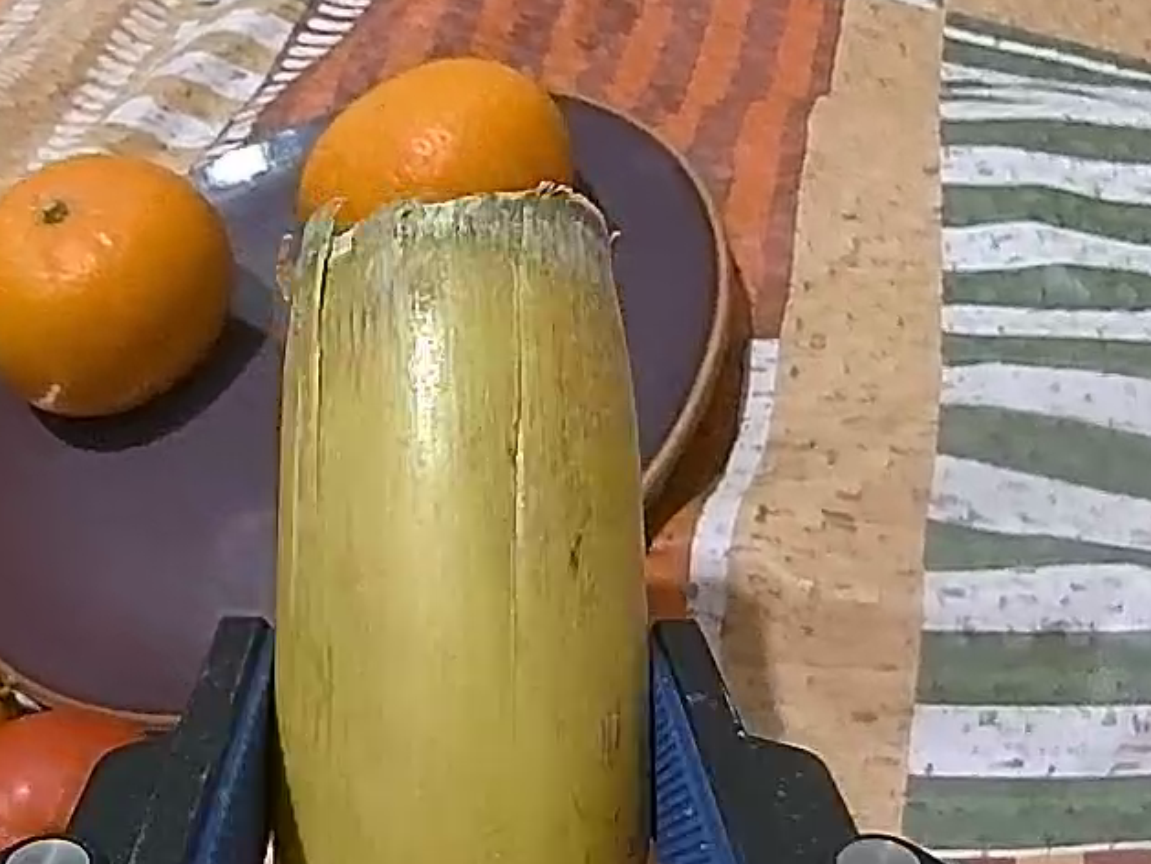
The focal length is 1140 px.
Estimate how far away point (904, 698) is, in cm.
17.2
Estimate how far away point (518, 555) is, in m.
0.100
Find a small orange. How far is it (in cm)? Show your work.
Pixel: (99, 270)
Endpoints: (2, 379), (193, 187)
Size in pixels = √((193 − 2)² + (379 − 187)²) = 271 px
Actual size ≈ 6.4 cm
Depth = focal length × actual size ÷ size in pixels = 1140 × 6.4 ÷ 271 = 26.9 cm
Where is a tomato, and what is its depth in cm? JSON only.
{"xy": [19, 782], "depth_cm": 16.0}
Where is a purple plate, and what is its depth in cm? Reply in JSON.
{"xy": [90, 551], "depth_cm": 24.6}
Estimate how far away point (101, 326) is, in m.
0.246
